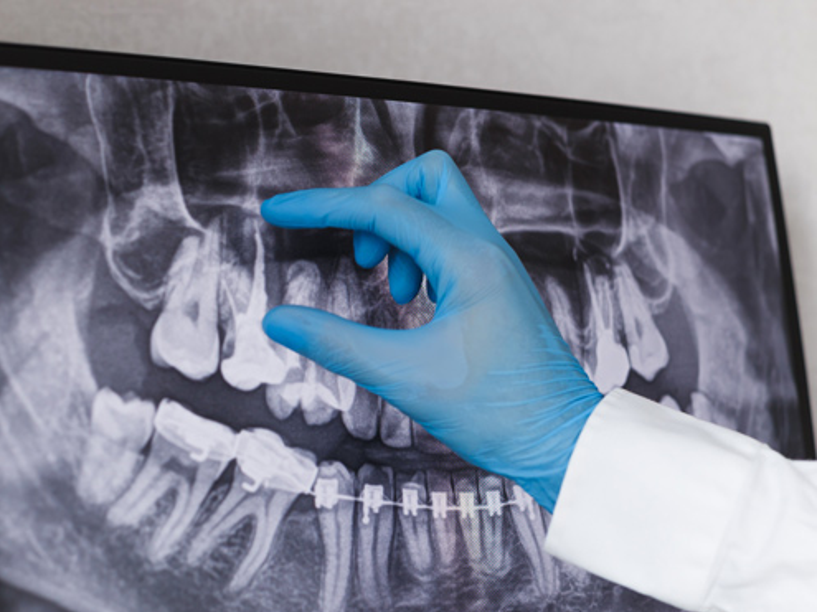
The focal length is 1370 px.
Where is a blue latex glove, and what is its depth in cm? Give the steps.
Location: (469, 334)
Opposite edges: (337, 192), (565, 472)
Span in pixels = √((565 − 337)² + (472 − 192)²) = 361 px
Real span ≈ 14.5 cm
Depth = focal length × real span ÷ span in pixels = 1370 × 14.5 ÷ 361 = 55.0 cm
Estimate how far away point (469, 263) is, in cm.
55.2
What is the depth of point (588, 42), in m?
0.733
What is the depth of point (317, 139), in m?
0.578
